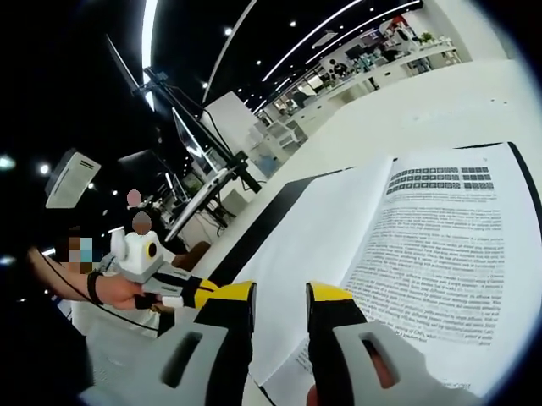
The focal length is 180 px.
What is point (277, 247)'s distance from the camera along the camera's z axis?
25.8cm

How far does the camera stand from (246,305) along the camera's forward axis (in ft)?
0.244

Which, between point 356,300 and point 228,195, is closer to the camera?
point 356,300

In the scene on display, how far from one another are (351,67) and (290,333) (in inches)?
234.81

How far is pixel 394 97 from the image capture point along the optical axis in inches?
16.44

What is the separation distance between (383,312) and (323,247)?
0.105m

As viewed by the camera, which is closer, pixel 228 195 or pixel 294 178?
pixel 294 178

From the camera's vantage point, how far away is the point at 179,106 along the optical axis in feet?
1.666

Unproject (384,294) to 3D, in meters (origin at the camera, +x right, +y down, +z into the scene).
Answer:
(0.076, 0.063, 0.100)

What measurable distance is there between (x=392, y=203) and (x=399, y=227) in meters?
0.035

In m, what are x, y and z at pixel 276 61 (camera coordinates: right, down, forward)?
(-0.041, -4.265, 3.953)

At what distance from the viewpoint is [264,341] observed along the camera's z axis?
13.4 cm

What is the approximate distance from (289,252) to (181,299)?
0.164 metres

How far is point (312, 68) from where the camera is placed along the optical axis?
4.313 metres

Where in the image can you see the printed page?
(440, 245)

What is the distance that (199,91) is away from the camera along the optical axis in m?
3.331

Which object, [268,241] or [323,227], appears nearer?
[323,227]

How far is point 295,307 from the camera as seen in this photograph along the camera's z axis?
0.148m
